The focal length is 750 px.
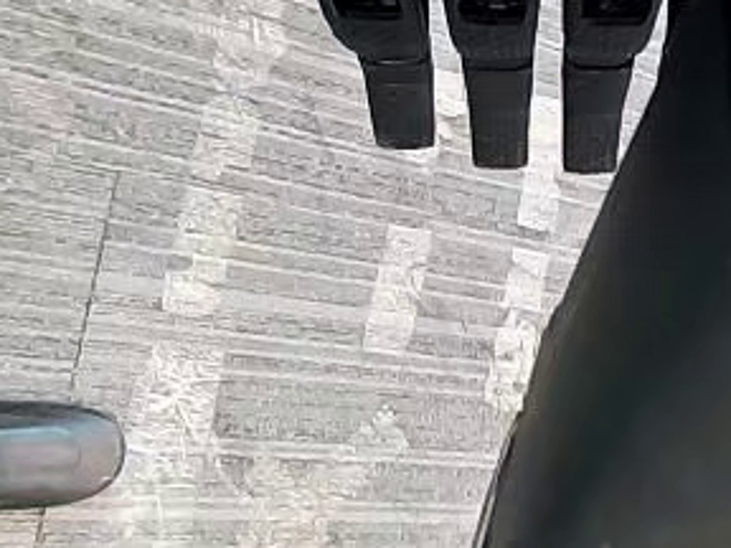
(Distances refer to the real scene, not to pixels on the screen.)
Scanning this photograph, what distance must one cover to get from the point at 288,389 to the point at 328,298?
76 mm

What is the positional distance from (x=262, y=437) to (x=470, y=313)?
18.9cm

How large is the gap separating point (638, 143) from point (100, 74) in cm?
57.1

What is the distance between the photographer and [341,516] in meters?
0.64

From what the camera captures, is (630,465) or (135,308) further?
(135,308)

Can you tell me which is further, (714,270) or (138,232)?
(138,232)

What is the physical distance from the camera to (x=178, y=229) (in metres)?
0.59

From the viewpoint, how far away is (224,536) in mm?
623

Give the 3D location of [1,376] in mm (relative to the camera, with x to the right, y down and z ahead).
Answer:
(-225, 63, 568)

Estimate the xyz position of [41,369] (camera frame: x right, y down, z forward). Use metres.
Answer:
(-0.204, 0.060, 0.573)

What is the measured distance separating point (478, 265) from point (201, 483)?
268 mm

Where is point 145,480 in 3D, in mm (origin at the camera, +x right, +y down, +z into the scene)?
(-149, 145, 610)

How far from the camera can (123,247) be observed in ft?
1.90

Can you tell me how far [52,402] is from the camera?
1.893 ft

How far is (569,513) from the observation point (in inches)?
2.77

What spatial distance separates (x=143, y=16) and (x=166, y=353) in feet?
0.80

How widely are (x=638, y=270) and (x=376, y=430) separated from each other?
0.60m

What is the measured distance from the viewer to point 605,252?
0.205 feet

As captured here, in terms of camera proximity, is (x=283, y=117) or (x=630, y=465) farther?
(x=283, y=117)

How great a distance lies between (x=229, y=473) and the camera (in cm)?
62.1

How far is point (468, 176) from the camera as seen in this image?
659 mm
